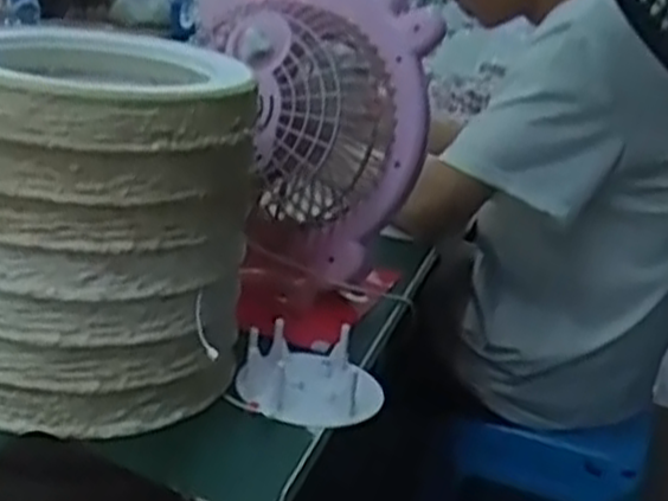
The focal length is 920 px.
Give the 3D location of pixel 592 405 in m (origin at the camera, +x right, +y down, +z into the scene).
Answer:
(0.326, 0.196, 1.171)

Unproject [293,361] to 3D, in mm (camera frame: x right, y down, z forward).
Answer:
(-32, 86, 707)

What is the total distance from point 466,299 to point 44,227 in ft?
2.605

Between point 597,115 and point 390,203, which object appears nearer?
point 390,203

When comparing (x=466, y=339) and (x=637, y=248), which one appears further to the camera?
(x=466, y=339)

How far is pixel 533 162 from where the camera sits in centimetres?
102.6

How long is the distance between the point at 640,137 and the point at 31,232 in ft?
2.377

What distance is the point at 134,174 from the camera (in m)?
0.522

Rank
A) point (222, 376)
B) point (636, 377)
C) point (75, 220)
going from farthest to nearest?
point (636, 377), point (222, 376), point (75, 220)

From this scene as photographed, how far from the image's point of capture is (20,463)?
56.0cm

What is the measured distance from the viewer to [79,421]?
0.563 metres

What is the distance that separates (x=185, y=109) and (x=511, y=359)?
29.08 inches

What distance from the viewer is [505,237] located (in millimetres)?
1104

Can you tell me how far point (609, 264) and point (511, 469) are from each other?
11.71 inches

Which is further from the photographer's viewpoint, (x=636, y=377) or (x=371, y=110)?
(x=636, y=377)

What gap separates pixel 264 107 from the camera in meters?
0.746

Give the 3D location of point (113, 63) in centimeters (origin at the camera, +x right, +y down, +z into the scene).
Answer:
(-16.5, -14.0, 68.0)

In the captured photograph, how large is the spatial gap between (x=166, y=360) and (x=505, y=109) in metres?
0.565

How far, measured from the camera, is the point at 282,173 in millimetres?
751

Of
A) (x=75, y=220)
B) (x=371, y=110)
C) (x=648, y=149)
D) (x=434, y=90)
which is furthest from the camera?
(x=434, y=90)

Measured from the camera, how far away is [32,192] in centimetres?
51.2

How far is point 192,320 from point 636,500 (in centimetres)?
82.8

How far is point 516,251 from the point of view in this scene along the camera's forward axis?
1114 mm
